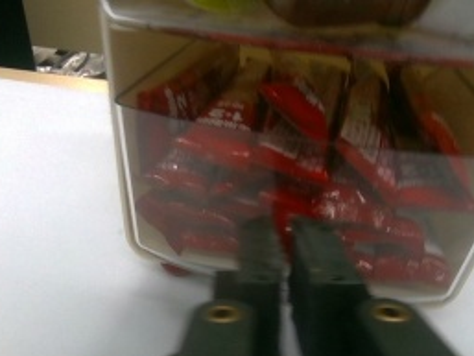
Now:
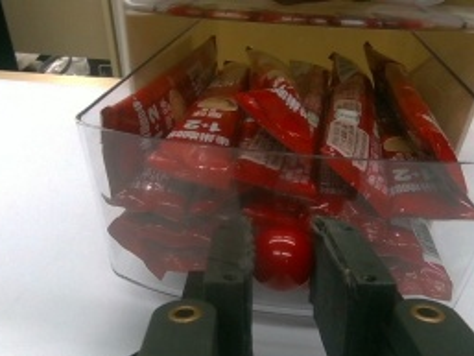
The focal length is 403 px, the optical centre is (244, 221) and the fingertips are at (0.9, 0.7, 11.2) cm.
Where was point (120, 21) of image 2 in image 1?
[104, 32]
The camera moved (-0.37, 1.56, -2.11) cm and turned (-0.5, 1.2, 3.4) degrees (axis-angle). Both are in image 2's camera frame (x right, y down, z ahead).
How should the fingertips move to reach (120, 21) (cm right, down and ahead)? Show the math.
Match in image 1: (104, 32)
Lens distortion: small
Corrected for the turn = (104, 32) rotated by (0.5, -1.2, -3.4) degrees = (83, 35)
Shift in x = 83 - 120 = -37 px
Pixels from centre = 83 - 244 = -161 px
Depth = (focal length × move right - pixels from centre × move ahead) / shift = (403 × (-0.37) - (-161) × (-2.11)) / (-37) = (-149.11 - 339.71) / (-37) = -488.82 / (-37) = 13.2 cm
Right of the camera = (x - centre x) × depth / focal length = (120 - 244) × 13.2 / 403 = -4.1 cm
Down from the camera = (y - centre y) × depth / focal length = (21 - 221) × 13.2 / 403 = -6.6 cm
Offset = (right, down, depth) - fingertips = (-4.1, -6.6, 13.2) - (0.9, 0.7, 11.2) = (-5.0, -7.3, 2.0) cm
Between the fingers? no
